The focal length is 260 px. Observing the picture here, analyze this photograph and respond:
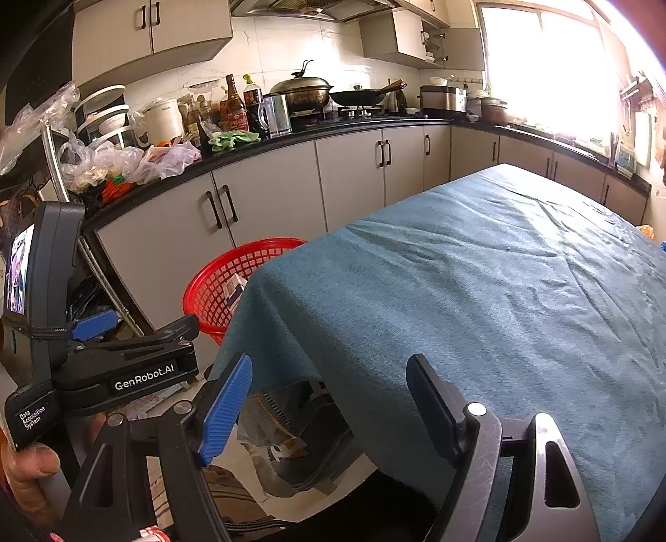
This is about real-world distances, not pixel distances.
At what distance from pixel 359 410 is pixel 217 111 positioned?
119.7 centimetres

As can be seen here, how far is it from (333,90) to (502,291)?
5.584ft

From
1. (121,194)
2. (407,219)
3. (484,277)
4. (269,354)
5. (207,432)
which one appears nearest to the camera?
(207,432)

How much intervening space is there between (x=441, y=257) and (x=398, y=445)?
0.157 metres

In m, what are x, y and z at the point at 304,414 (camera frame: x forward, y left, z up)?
(0.290, 0.028, -0.157)

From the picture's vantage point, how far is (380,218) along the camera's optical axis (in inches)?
10.94

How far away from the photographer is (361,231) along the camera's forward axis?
0.850ft

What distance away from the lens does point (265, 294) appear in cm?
22.0

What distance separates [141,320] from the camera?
695mm

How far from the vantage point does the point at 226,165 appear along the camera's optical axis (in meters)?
0.671

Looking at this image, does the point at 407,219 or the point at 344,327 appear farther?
the point at 407,219

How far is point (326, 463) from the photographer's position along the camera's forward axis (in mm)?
338

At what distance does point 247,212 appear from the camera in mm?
793

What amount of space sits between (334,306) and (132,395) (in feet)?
0.472

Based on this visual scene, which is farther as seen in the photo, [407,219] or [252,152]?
[252,152]

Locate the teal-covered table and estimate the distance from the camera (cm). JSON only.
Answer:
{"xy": [479, 271], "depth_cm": 19.1}

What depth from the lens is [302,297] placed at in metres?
0.192

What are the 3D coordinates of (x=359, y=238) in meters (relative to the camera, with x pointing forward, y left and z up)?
(0.250, -0.031, 0.049)
